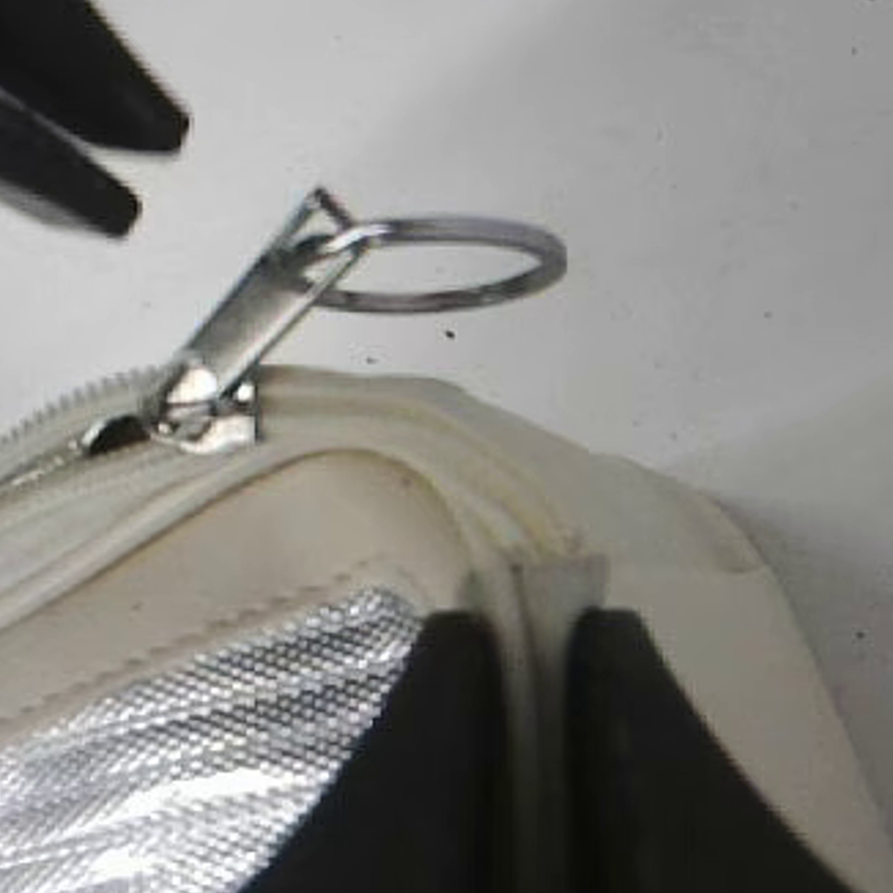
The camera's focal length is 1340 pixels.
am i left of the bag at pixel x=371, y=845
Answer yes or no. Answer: No.
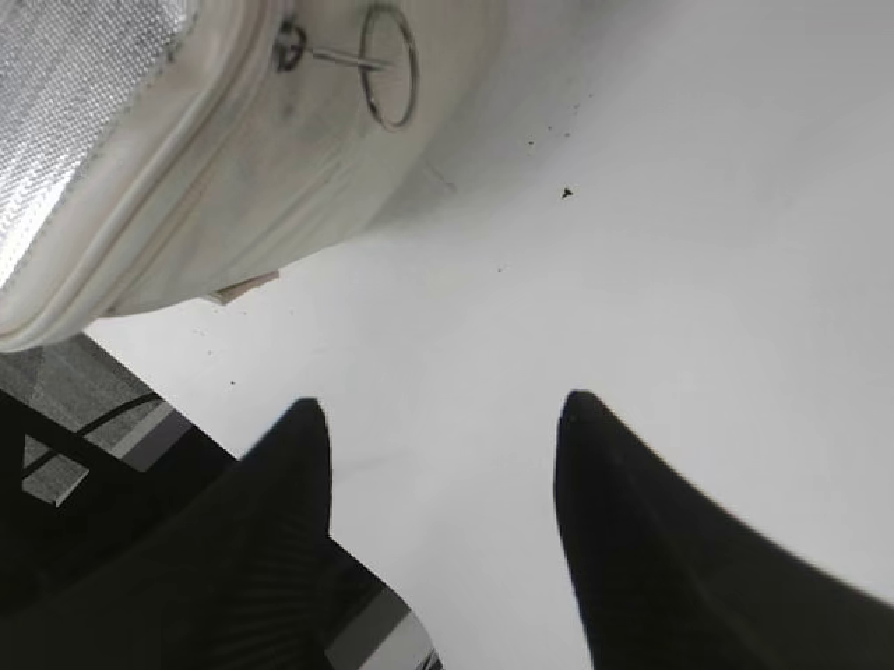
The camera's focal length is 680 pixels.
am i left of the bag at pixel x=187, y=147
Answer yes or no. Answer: No.
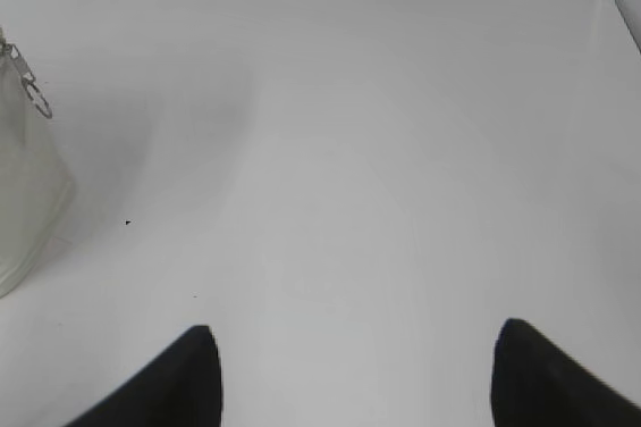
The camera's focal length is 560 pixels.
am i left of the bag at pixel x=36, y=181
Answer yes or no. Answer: No.
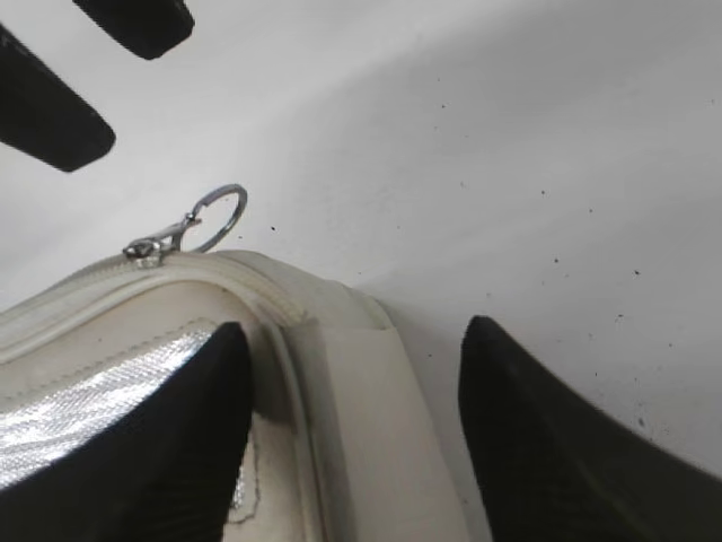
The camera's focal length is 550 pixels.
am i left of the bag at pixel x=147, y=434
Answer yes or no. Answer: No.
